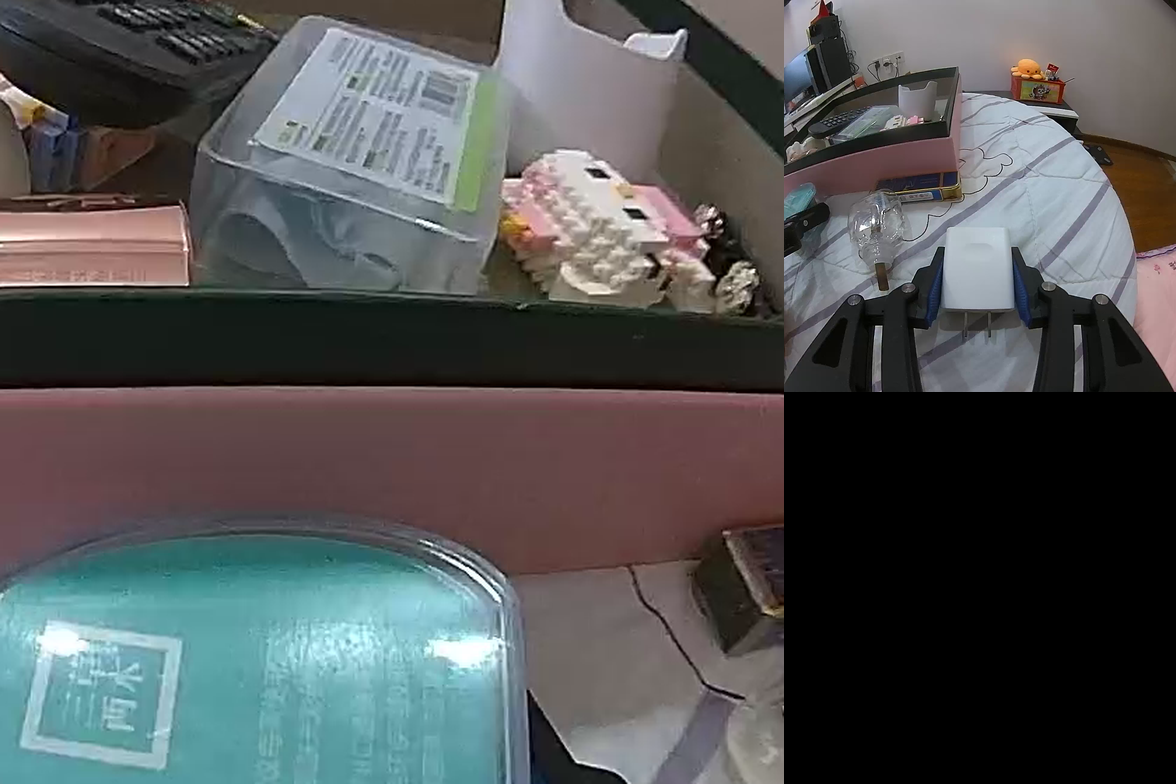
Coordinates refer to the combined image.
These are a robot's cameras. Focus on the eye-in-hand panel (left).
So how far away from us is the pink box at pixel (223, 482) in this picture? 0.110 meters
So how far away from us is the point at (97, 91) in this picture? 0.132 meters
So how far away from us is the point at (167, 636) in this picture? 0.091 meters
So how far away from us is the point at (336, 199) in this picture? 0.154 meters
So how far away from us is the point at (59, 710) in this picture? 0.081 meters
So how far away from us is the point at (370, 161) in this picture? 0.166 meters
